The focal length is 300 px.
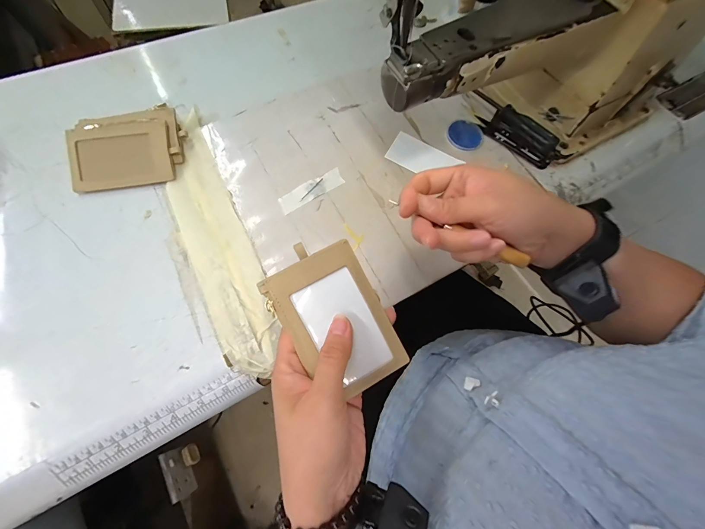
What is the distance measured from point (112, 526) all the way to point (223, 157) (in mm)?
603

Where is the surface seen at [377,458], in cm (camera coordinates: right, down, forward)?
(3.0, 23.1, 35.9)

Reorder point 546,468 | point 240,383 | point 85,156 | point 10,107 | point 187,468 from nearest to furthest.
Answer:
point 546,468 < point 240,383 < point 85,156 < point 10,107 < point 187,468

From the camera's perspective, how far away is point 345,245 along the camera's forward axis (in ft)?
0.761

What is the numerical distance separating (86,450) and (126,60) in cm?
48.6

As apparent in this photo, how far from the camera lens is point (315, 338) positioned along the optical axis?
8.80 inches

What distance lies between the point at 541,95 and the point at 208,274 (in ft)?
1.574

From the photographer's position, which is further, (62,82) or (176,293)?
(62,82)

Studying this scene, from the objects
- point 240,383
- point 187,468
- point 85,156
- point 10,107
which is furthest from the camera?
point 187,468

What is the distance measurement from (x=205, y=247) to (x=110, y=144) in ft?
0.552

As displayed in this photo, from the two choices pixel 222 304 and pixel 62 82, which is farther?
pixel 62 82

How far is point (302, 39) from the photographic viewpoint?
0.472 meters

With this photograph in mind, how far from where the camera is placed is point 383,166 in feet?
1.283

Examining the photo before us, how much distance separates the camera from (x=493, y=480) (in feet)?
0.665

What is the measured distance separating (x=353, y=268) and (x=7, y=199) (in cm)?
41.7

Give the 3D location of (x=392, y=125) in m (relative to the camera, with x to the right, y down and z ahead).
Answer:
(0.055, -0.189, 0.410)

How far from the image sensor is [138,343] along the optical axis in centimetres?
29.8

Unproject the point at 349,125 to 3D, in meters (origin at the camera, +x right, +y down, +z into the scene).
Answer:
(-0.004, -0.187, 0.406)

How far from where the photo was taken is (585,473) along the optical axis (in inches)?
7.15

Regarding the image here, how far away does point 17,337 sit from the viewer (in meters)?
0.291

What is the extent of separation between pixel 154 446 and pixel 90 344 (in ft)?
0.384

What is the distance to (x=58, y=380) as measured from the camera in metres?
0.283

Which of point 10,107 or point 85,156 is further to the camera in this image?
point 10,107
